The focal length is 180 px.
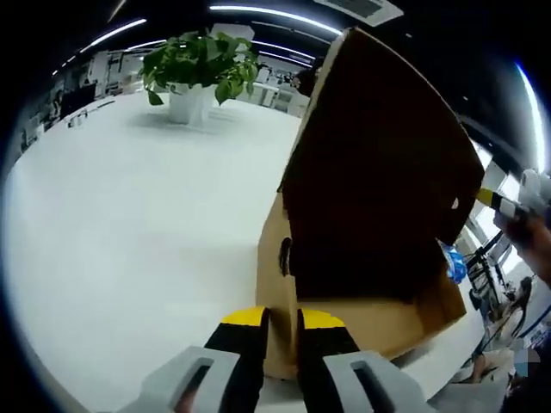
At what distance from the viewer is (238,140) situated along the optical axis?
41.8 cm

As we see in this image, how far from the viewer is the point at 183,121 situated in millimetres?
407

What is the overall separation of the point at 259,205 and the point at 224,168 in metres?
0.11

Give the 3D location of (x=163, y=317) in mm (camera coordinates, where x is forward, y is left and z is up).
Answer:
(124, 112, -87)

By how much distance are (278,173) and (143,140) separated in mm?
339

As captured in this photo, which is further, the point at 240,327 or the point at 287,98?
the point at 287,98

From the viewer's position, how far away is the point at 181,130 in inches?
14.82

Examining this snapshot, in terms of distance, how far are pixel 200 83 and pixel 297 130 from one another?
0.44 m

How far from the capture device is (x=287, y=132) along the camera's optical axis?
23.75 inches

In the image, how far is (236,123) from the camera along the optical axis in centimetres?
51.2

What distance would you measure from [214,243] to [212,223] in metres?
0.03

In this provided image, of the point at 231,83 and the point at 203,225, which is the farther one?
the point at 231,83

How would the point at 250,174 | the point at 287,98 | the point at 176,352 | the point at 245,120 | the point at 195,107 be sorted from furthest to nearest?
the point at 287,98 > the point at 245,120 > the point at 195,107 > the point at 250,174 > the point at 176,352

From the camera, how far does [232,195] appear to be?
270 mm

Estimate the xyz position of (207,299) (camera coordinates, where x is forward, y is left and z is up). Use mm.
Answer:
(156, 74, -74)

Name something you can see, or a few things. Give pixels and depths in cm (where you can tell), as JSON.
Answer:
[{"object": "brown cardboard shoe box", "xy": [362, 323]}, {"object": "white table", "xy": [129, 214], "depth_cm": 17.7}]

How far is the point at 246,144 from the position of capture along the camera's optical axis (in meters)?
0.41

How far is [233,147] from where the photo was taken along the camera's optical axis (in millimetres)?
384
